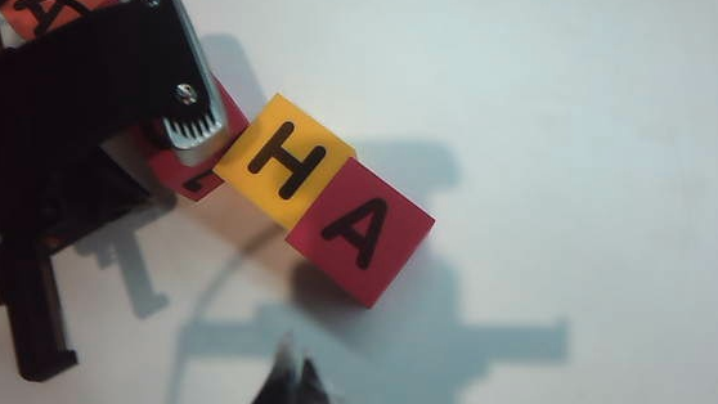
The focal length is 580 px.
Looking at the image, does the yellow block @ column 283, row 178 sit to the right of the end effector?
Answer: No
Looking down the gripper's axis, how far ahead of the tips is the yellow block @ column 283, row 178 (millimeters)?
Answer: Close to 166 millimeters.
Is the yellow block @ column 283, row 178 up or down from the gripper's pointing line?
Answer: It's down in the gripper's frame.
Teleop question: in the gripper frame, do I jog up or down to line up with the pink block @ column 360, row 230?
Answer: You'd move down.
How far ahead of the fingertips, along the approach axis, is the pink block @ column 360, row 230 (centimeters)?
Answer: It's 14.7 centimeters.
